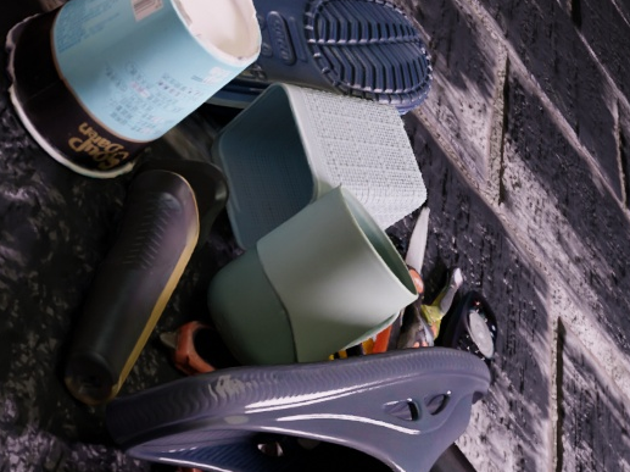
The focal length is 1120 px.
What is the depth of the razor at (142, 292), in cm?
62.2
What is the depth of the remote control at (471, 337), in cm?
92.7
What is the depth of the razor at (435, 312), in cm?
92.8
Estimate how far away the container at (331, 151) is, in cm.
76.2
